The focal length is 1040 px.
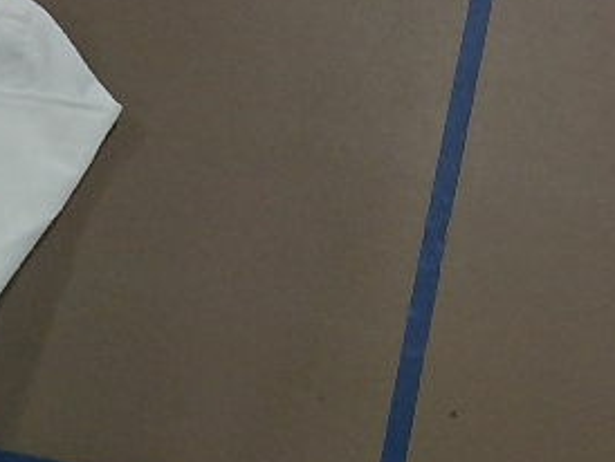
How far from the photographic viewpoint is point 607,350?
1.436ft

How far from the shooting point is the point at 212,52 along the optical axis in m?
0.455

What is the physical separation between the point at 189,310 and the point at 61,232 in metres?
0.064

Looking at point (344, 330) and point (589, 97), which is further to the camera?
point (589, 97)

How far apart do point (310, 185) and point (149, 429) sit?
12.3cm

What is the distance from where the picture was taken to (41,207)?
0.426 m

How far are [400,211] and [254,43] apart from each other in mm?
98

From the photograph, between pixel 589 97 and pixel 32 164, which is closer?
pixel 32 164

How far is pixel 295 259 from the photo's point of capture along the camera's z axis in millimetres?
437

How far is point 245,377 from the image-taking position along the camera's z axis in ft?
1.391

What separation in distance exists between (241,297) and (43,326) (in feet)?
0.270

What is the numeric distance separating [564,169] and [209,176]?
0.153 metres

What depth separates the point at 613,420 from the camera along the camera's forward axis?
1.415 feet

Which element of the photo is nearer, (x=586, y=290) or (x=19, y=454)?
(x=19, y=454)

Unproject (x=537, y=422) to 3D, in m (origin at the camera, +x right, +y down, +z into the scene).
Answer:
(0.094, 0.078, 0.429)

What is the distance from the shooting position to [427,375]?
430 mm

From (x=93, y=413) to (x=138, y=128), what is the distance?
0.402ft

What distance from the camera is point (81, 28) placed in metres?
0.453

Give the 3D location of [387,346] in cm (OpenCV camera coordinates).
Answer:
(3.3, 4.8, 43.1)

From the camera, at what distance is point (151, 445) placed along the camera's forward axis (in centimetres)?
41.5

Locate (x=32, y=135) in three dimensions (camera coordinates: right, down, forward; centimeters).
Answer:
(-11.7, -4.1, 43.6)
